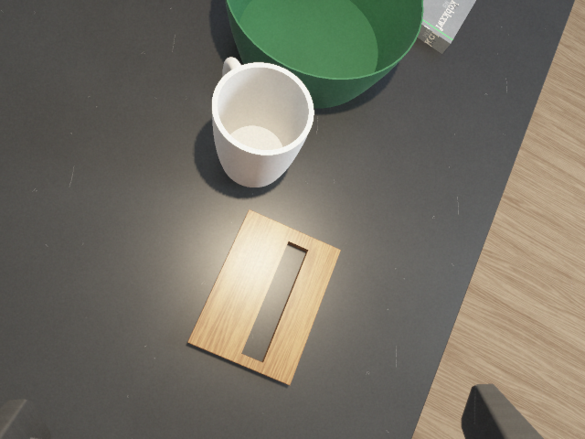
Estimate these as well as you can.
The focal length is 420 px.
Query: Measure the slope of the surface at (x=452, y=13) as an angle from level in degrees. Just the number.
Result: 8
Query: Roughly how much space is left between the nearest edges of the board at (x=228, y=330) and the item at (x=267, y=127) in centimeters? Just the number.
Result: 2.4
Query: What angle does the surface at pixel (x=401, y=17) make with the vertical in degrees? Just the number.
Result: 11
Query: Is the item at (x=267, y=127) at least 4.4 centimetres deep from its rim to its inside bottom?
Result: Yes.
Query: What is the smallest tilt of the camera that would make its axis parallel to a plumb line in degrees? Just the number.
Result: 18
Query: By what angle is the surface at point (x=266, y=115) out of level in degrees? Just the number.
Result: 83
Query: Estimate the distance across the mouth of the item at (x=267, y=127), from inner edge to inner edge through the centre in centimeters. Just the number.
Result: 7.5
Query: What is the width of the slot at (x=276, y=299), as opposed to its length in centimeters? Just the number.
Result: 2.1
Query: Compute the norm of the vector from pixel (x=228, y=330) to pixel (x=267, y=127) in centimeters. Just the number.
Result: 20.7
